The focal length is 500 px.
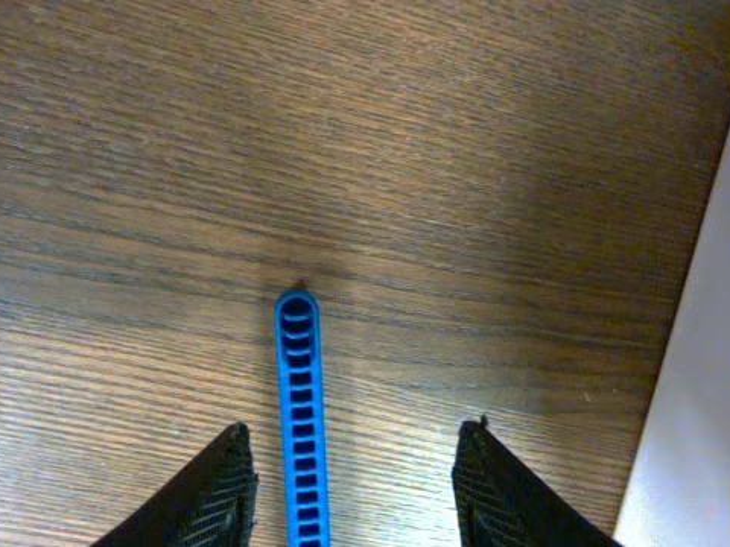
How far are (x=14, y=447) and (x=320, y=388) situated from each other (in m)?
0.08

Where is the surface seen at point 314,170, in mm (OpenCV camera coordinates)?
(-13, -26, 126)

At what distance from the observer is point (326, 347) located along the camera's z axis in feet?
0.43

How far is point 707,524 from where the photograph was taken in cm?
11.7

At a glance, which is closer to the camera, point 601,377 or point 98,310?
point 98,310

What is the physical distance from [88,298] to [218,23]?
0.245 feet

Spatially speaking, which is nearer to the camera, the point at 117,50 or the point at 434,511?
the point at 117,50

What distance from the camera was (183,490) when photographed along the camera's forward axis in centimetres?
6.8

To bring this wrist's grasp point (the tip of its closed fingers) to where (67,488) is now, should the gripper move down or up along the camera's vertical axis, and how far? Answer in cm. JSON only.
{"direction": "down", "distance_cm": 2.0}

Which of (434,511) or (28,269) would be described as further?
(434,511)

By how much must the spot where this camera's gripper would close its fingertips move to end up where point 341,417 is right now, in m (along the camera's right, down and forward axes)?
(-0.004, 0.005, 0.037)

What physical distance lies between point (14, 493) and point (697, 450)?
171 mm

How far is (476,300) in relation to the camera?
13.6 cm

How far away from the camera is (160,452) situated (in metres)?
0.12

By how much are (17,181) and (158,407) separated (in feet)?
0.21

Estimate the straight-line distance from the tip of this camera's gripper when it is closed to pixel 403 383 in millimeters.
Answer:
42

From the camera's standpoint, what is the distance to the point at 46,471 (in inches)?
4.76

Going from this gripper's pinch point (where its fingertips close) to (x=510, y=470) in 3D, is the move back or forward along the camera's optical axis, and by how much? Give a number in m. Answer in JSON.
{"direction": "back", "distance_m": 0.023}

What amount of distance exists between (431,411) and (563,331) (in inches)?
1.74

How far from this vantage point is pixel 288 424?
0.12 metres

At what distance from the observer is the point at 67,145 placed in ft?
0.38

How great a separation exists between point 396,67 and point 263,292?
6.8cm

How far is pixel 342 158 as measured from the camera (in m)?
0.13

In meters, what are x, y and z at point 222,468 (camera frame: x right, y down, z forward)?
(-0.022, 0.030, 0.074)

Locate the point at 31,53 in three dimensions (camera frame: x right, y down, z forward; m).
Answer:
(-0.079, -0.052, 0.114)
